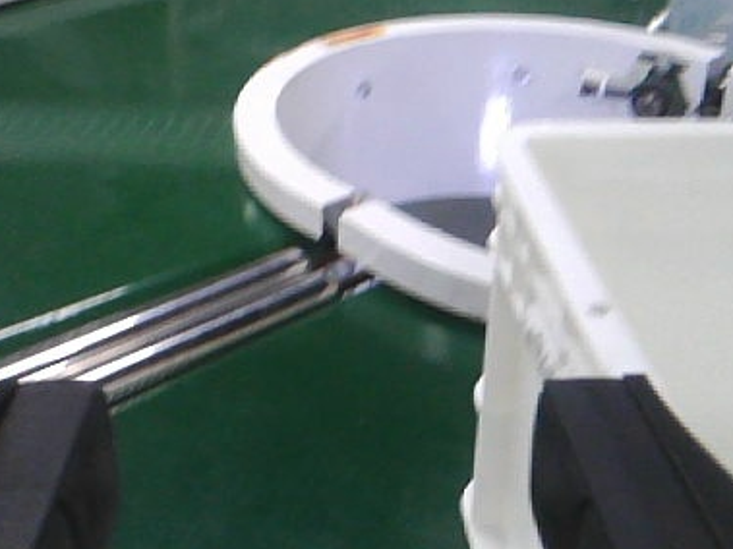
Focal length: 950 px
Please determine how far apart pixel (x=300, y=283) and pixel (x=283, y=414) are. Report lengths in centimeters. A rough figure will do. 15 cm
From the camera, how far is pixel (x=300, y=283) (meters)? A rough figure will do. 0.72 m
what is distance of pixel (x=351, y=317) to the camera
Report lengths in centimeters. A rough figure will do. 69 cm
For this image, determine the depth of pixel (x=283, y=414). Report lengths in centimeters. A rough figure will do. 60 cm
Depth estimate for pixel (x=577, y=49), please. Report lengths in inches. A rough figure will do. 45 in
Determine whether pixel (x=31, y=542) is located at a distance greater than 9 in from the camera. no
